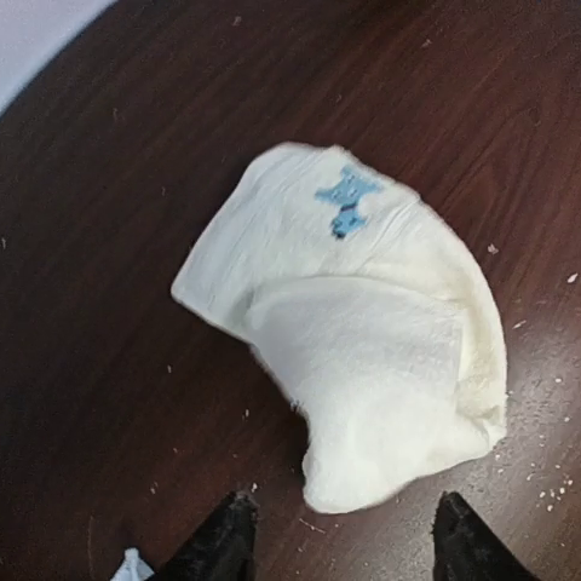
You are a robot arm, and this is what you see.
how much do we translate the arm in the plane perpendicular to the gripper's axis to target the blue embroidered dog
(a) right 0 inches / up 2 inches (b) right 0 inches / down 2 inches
a
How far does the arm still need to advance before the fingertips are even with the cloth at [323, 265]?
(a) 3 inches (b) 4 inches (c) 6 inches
c
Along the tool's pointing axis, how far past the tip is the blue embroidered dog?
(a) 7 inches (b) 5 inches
a
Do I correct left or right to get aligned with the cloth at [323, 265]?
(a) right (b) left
b
